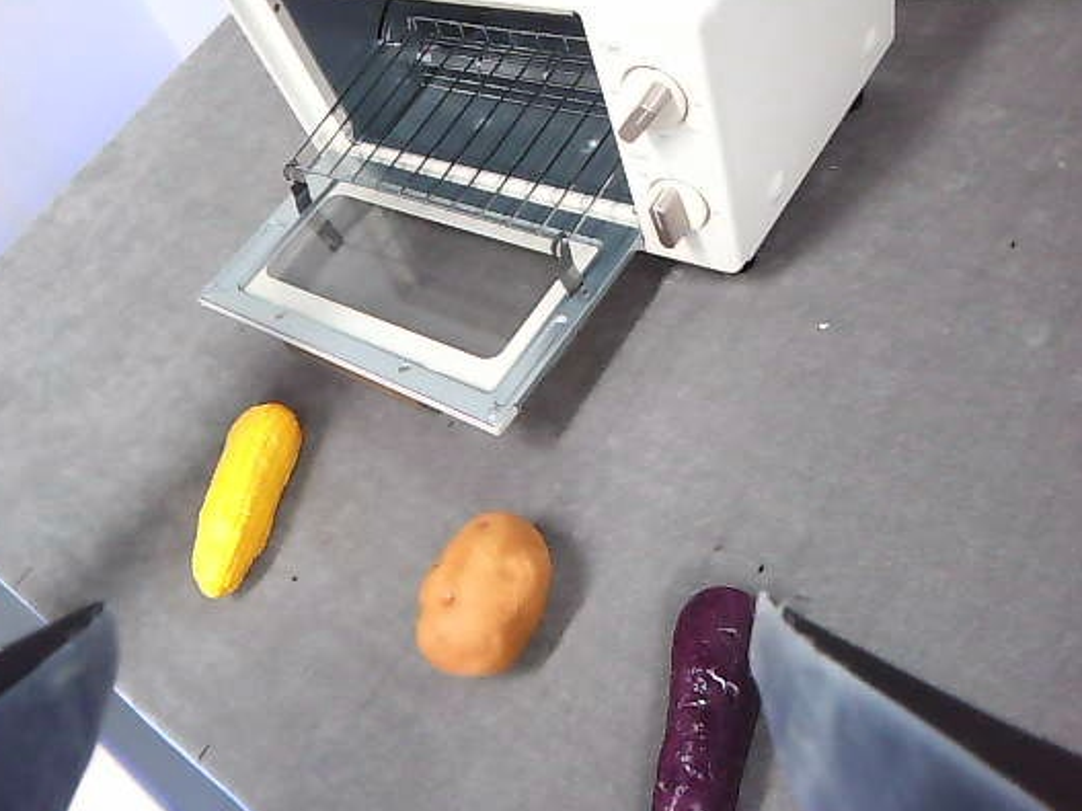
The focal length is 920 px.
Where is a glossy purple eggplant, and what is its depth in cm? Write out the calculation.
Location: (703, 746)
Edges: (657, 760), (743, 773)
Span in the image = √((743 − 657)² + (773 − 760)²) = 87 px
Real span ≈ 3.7 cm
Distance from the camera = focal length × real span / span in the image = 920 × 3.7 / 87 = 39.1 cm
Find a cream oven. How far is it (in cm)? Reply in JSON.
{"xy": [678, 79], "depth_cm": 44.1}
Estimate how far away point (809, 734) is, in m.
0.113
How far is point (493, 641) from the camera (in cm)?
46.6
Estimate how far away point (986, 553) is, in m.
0.442
